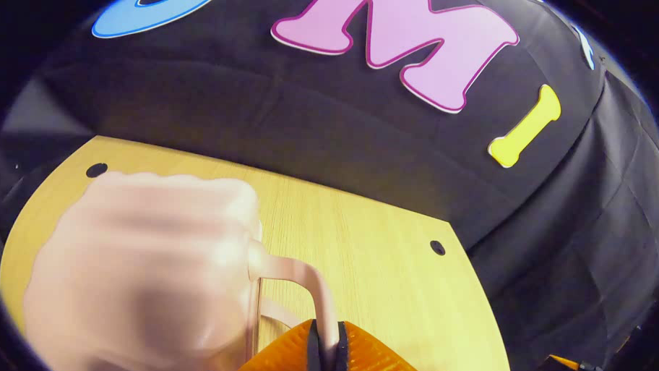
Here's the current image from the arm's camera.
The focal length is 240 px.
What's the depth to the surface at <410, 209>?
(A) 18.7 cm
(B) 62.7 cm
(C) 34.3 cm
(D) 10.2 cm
(B) 62.7 cm
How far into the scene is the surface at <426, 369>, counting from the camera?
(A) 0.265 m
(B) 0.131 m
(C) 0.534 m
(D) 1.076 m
(A) 0.265 m
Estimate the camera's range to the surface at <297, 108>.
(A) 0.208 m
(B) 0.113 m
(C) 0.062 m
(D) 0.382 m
(D) 0.382 m
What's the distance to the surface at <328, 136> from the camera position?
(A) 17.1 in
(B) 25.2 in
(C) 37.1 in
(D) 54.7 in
(A) 17.1 in
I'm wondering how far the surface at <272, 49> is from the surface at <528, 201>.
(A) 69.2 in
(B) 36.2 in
(B) 36.2 in
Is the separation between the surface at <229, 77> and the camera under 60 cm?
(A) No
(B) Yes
(B) Yes
